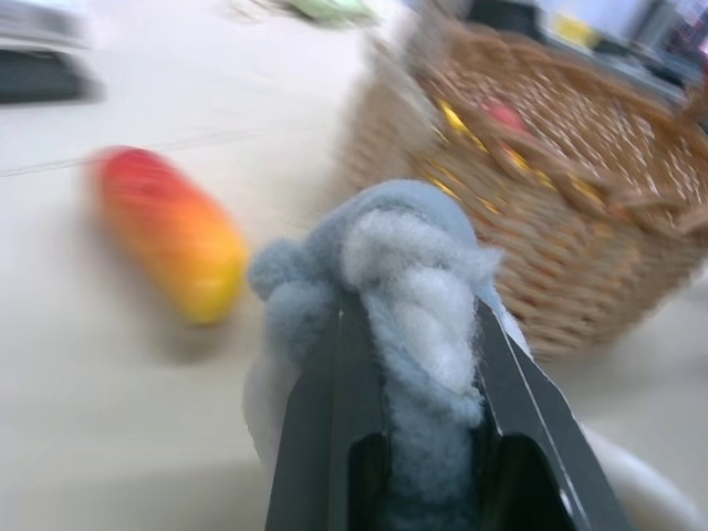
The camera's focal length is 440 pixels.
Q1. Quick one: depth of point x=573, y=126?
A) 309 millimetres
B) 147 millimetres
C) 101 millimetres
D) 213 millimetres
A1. A) 309 millimetres

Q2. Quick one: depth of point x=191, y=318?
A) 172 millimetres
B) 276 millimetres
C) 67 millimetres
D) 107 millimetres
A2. A) 172 millimetres

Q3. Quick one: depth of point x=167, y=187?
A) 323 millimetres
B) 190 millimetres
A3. B) 190 millimetres

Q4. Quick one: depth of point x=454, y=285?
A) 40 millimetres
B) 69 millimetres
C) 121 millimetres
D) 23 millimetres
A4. B) 69 millimetres

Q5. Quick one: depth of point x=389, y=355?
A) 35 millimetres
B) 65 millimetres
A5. B) 65 millimetres

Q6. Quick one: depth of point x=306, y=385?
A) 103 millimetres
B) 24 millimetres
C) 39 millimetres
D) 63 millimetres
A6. D) 63 millimetres

